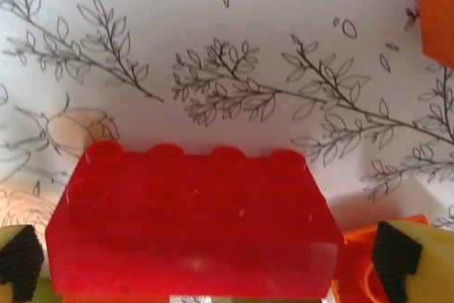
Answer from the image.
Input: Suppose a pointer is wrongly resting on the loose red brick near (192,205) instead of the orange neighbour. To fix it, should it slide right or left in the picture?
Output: right
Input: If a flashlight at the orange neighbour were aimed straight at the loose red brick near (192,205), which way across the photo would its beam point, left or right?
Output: left
